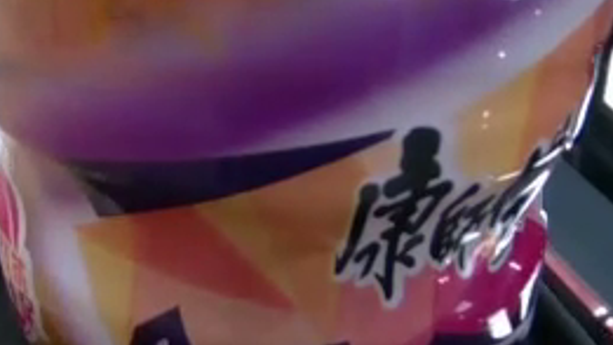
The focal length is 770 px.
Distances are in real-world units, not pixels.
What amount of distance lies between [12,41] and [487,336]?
0.052m

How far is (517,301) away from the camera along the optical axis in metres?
0.080

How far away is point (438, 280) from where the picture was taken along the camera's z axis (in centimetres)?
7.2

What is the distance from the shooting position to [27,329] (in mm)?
80

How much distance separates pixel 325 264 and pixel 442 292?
0.041 feet

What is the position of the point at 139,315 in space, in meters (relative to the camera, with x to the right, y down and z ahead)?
(-0.015, 0.013, 0.069)

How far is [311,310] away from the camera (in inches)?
2.70

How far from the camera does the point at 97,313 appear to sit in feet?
0.229

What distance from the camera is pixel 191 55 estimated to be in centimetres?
5.8

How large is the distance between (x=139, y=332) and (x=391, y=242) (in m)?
0.024

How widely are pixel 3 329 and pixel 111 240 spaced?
3.0cm

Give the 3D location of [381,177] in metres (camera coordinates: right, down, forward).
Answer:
(0.006, 0.000, 0.065)

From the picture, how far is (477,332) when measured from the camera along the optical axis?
0.251 feet

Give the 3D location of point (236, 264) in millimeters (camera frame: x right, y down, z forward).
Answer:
(-6, 8, 66)

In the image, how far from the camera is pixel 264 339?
0.226 ft

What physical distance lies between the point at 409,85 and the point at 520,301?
30 millimetres

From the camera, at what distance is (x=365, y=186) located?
0.065 meters
